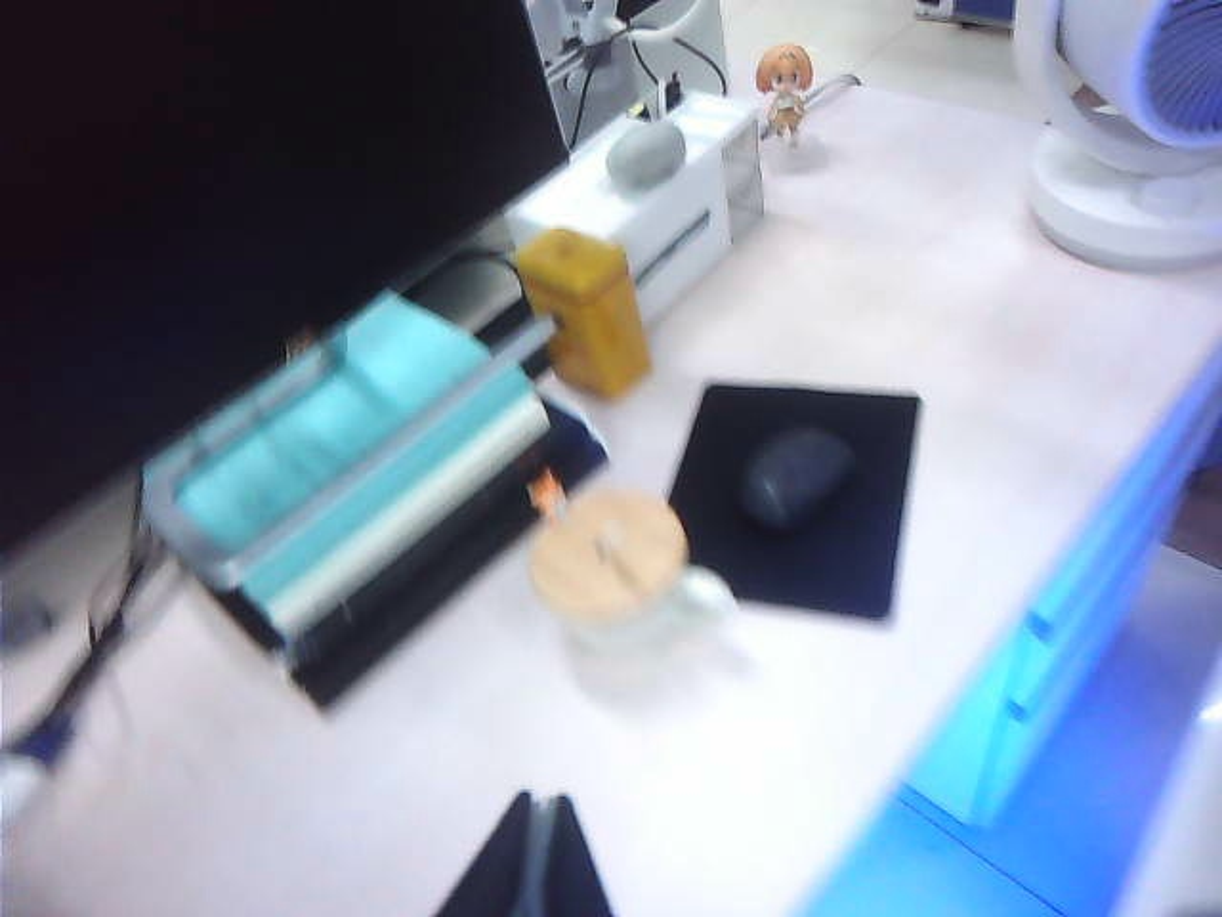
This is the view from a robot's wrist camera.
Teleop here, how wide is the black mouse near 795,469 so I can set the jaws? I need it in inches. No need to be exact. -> 3 inches.
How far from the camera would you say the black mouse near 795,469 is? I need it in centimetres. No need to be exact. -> 63 centimetres.
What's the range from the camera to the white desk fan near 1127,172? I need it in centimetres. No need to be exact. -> 75 centimetres.
